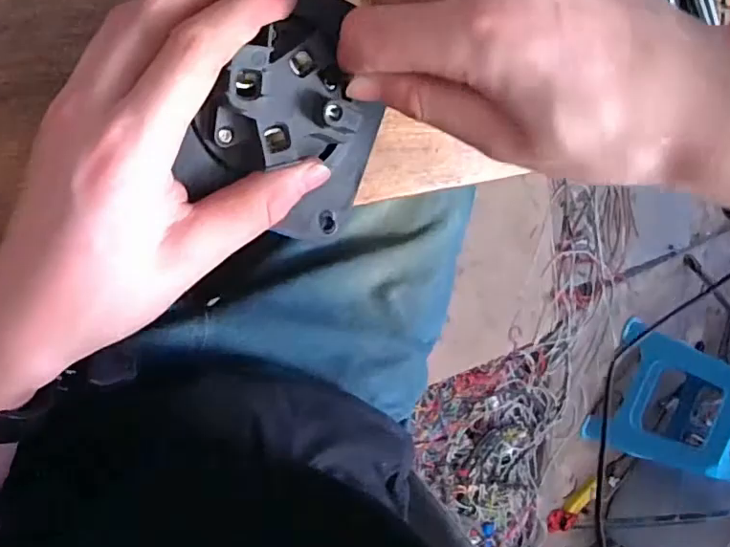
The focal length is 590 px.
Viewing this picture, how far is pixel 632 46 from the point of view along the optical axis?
169 millimetres

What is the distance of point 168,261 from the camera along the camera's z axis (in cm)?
20.9

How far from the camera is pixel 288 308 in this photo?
544mm

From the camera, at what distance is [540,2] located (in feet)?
0.547

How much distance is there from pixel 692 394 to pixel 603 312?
1.950 feet

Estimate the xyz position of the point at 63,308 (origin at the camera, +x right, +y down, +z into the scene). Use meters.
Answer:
(-0.110, 0.016, 0.197)

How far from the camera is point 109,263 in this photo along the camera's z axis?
7.60 inches

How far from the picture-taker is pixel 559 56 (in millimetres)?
170

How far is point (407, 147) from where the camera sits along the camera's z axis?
366 mm

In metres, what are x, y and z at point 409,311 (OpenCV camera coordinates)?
(0.045, 0.038, 0.587)

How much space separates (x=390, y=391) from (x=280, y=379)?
0.143 metres

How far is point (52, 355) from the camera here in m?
0.208

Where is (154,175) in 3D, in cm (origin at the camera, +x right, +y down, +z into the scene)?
(-7.2, -3.3, 18.9)

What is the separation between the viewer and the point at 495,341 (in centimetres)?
136.0
